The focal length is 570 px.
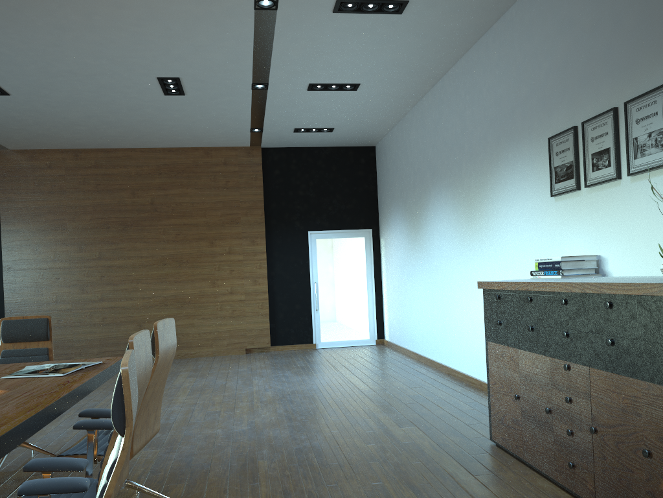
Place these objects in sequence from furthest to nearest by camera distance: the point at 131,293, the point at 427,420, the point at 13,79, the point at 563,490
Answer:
the point at 131,293, the point at 13,79, the point at 427,420, the point at 563,490

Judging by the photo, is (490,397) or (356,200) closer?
(490,397)

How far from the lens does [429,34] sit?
19.0ft

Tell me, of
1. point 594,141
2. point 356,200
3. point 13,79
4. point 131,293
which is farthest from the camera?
point 356,200

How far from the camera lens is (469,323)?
6600mm

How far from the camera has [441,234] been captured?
7409mm

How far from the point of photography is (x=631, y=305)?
2.70 m

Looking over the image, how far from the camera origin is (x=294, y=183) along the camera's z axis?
1052 cm

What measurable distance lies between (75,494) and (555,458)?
2.64 m

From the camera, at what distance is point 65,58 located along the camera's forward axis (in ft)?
19.6

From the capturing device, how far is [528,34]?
498cm

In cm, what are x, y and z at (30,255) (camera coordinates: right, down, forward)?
(-511, -35, 974)

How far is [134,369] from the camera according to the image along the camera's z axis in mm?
1827

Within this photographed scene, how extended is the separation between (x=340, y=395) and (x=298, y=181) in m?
5.23

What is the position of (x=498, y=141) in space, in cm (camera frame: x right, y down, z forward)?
(164, -132, 566)

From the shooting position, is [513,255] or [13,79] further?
[13,79]

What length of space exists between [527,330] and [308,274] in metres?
7.04

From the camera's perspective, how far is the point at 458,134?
668 centimetres

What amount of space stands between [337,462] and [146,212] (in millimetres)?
7199

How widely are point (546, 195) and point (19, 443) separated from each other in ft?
13.7

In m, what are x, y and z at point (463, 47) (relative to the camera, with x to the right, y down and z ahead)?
(1.41, -2.45, 6.16)

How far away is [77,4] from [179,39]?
103 centimetres

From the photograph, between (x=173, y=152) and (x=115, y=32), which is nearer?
(x=115, y=32)
